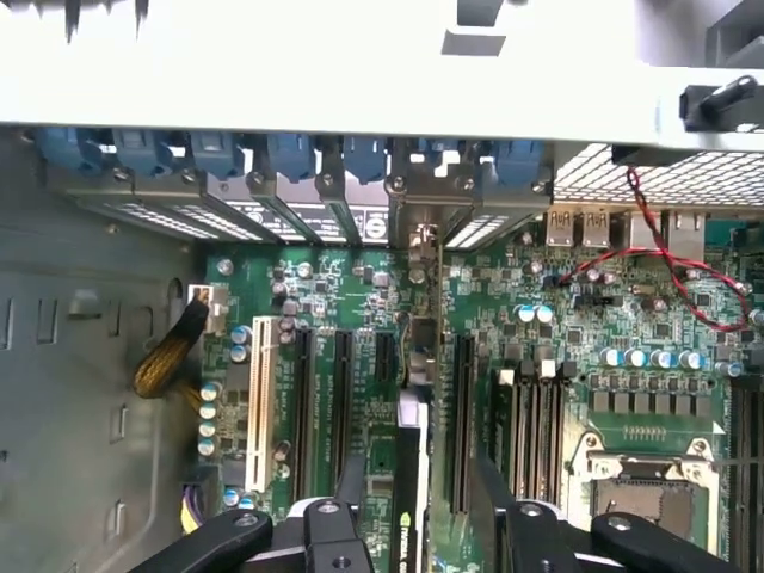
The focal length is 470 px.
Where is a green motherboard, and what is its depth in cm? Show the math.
Pixel: (555, 379)
Endpoints: (216, 405), (728, 405)
Span in the image = 728 - 216 = 512 px
Actual span ≈ 26.6 cm
Distance from the camera = focal length × actual span / span in the image = 470 × 26.6 / 512 = 24.4 cm
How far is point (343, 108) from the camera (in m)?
0.10
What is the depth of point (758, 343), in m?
0.24
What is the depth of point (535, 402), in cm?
23.7
